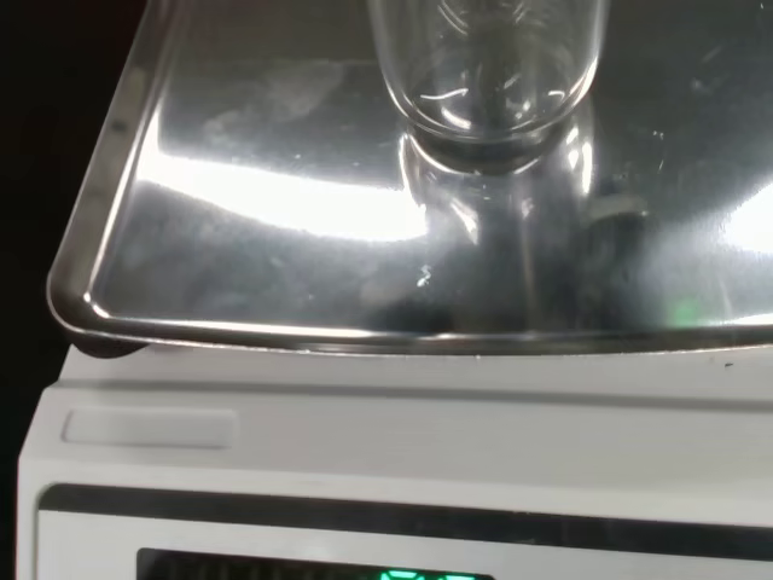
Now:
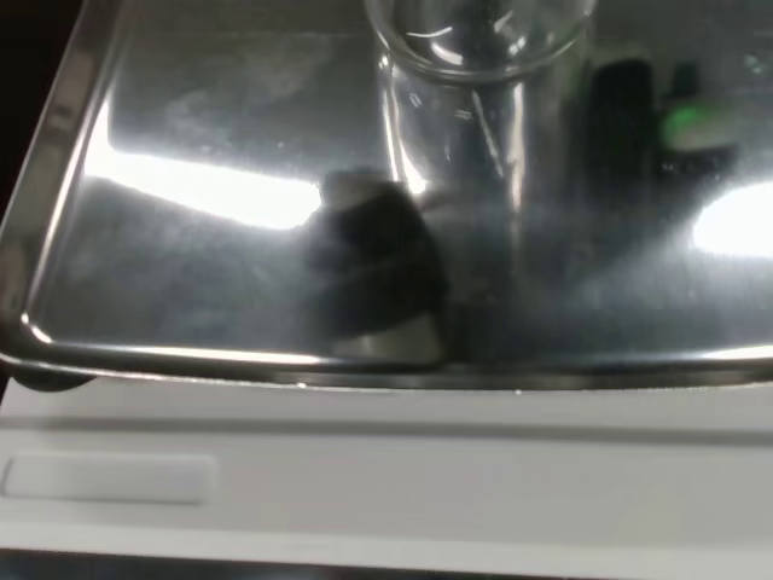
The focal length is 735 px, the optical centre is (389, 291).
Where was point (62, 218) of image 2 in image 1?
[118, 215]
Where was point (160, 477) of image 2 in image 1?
[193, 428]
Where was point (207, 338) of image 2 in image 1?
[233, 315]
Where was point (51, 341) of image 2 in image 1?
[108, 316]
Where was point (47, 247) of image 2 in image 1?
[106, 239]
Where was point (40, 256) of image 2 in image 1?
[100, 247]
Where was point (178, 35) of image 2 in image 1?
[214, 63]
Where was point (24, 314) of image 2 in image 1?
[87, 294]
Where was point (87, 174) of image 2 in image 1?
[139, 179]
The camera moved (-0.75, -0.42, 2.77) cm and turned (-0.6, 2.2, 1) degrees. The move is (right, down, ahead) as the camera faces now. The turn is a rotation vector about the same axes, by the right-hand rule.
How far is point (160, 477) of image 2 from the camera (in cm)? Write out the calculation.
Same point in image 1: (193, 428)
Lens distortion: small
With the camera's turn undone = (193, 428) rotated by (0.6, -2.2, -1) degrees = (165, 425)
Parallax in y = 425 - 477 = -52 px
Pixels from centre = 425 - 291 = 134 px
Depth = (focal length * move down - pixels from centre * move ahead) / parallax = (735 * (-0.42) - 134 * 2.77) / (-52) = (-308.7 - 371.18) / (-52) = -679.88 / (-52) = 13.1 cm
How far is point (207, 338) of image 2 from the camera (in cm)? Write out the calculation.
Same point in image 1: (233, 315)
Lens distortion: small
With the camera's turn undone = (233, 315) rotated by (0.6, -2.2, -1) degrees = (204, 310)
Parallax in y = 310 - 338 = -28 px
Pixels from centre = 310 - 291 = 19 px
Depth = (focal length * move down - pixels from centre * move ahead) / parallax = (735 * (-0.42) - 19 * 2.77) / (-28) = (-308.7 - 52.63) / (-28) = -361.33 / (-28) = 12.9 cm
